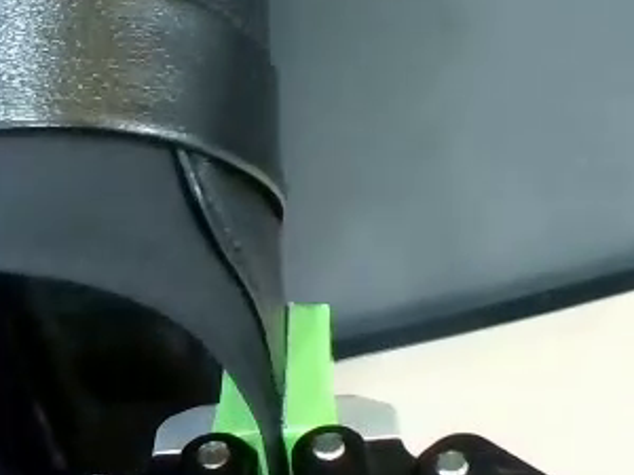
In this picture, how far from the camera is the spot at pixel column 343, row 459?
Around 10.6 cm.
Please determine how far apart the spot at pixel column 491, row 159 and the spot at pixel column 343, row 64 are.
Roughly 5.6 cm in a straight line.
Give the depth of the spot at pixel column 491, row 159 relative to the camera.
Looks like 22.4 cm.
